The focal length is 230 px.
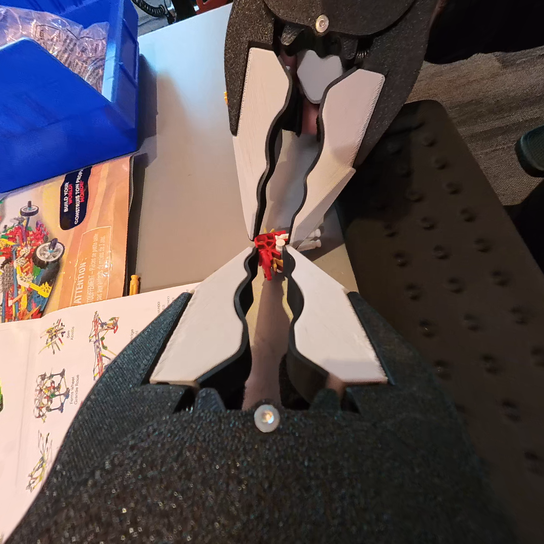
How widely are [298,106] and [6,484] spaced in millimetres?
316

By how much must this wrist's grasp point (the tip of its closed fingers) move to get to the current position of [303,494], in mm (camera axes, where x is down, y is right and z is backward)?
(55, 5, 111)

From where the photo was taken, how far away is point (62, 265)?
0.203 metres

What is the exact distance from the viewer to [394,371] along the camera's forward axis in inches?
2.56

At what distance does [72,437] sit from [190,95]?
32.6 cm

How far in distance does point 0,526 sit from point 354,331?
0.856 ft

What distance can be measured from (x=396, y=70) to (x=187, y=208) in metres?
0.177

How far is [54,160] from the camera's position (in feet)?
0.791

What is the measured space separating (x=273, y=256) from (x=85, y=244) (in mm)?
168

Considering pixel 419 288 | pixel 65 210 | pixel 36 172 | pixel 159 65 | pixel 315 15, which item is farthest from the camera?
pixel 159 65

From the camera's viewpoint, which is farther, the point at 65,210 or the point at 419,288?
the point at 65,210

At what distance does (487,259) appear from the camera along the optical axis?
0.447 feet

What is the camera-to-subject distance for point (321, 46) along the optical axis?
0.113 m

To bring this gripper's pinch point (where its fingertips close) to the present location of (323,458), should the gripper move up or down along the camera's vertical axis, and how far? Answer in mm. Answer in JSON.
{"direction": "down", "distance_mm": 52}

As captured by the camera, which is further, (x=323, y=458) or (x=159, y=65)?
(x=159, y=65)

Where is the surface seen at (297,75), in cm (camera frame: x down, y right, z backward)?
(-11.6, 1.5, -13.5)

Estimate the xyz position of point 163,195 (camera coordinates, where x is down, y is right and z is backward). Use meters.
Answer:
(-0.075, -0.106, -0.224)

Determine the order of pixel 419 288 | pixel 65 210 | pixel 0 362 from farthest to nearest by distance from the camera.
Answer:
pixel 65 210
pixel 0 362
pixel 419 288

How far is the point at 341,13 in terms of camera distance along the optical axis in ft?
0.327

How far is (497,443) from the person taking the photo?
110mm

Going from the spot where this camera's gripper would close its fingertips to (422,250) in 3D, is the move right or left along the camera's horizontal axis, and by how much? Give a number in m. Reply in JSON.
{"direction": "right", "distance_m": 0.095}

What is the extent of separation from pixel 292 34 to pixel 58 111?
213 mm

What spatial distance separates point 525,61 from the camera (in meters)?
1.093

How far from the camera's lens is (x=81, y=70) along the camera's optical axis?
9.33 inches

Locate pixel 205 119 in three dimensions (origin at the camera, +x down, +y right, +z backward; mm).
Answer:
(-166, -72, -248)

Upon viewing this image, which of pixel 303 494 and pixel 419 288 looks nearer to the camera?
pixel 303 494

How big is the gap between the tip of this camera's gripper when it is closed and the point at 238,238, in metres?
0.053
